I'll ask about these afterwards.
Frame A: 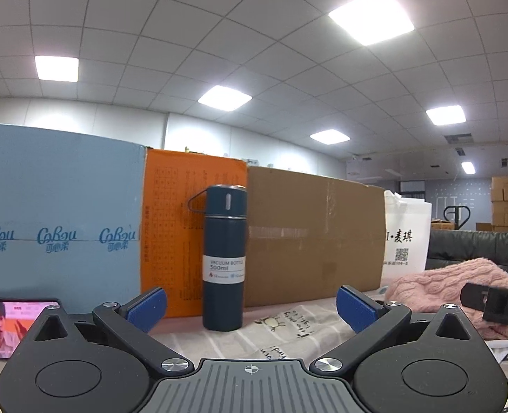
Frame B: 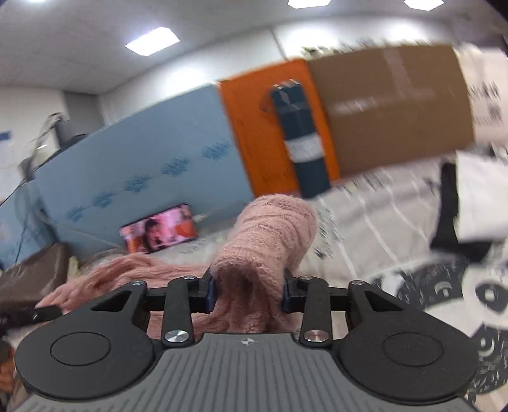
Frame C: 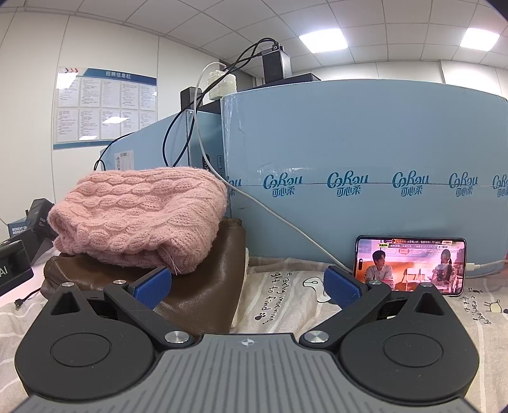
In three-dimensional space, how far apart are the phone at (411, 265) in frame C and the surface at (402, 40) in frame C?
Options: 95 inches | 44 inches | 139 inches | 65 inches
139 inches
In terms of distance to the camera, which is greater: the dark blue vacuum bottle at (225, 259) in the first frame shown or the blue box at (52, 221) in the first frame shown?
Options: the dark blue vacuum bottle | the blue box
the dark blue vacuum bottle
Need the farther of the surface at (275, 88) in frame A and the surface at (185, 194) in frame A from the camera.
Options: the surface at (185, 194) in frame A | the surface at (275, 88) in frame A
the surface at (275, 88) in frame A
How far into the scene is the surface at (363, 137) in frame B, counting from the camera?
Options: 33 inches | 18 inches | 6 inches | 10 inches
18 inches
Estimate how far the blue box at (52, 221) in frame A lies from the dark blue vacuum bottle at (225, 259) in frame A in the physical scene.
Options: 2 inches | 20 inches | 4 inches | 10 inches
10 inches
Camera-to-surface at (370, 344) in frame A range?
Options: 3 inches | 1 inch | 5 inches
3 inches
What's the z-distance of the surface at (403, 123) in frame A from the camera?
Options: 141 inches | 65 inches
141 inches
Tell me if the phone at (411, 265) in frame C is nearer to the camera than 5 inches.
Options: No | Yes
No
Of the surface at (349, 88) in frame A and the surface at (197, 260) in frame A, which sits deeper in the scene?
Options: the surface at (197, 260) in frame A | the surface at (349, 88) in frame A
the surface at (349, 88) in frame A
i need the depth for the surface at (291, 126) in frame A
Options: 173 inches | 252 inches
173 inches
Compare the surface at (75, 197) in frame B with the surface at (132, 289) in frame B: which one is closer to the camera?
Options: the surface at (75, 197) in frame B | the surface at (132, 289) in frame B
the surface at (132, 289) in frame B
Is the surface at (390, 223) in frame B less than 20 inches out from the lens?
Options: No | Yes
Yes
